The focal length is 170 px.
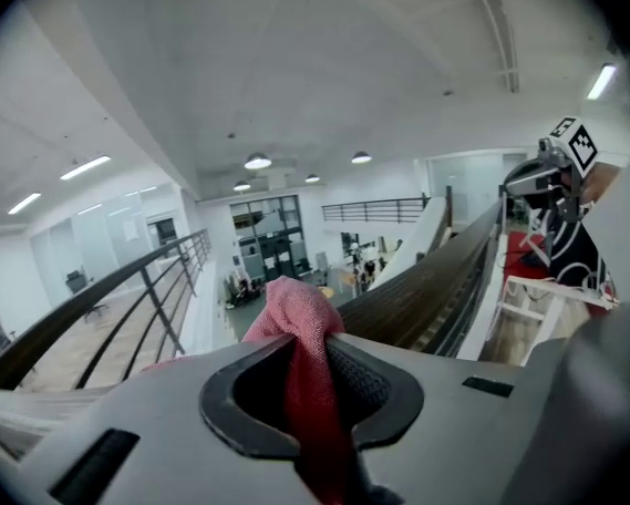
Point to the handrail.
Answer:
(433, 276)

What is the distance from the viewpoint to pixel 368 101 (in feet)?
10.43

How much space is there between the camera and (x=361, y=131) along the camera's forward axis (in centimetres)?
483.1

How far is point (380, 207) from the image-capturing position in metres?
6.08

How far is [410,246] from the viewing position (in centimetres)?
310.6

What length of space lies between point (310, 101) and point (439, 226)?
166.14 inches

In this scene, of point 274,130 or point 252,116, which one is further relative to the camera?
point 274,130

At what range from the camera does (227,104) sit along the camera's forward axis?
2473 mm

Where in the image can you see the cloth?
[302, 337]

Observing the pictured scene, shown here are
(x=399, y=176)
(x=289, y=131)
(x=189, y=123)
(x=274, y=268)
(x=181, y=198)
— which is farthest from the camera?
(x=274, y=268)

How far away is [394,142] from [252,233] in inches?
269.86

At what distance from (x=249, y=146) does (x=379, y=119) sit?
13.271 ft

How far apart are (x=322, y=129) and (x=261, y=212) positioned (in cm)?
474.2

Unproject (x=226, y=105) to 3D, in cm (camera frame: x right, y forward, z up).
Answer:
(-176.3, 249.6, 300.1)

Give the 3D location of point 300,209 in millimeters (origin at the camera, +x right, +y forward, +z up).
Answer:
(-741, 8600, 2240)

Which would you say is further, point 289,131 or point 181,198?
point 289,131

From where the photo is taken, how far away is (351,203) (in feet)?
23.80

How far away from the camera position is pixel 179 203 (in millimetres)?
3269

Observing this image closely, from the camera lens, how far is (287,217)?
854.9 centimetres
